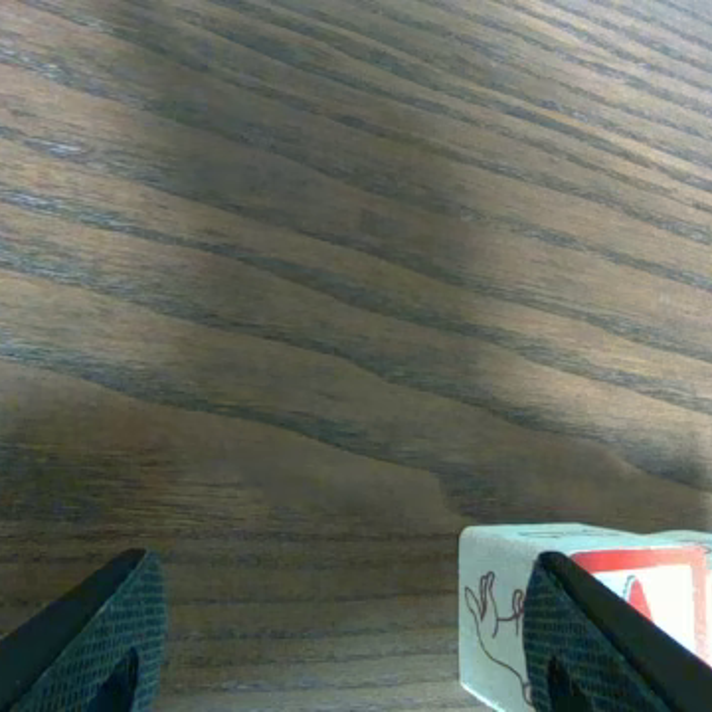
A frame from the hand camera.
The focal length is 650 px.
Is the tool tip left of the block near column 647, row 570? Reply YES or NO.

YES

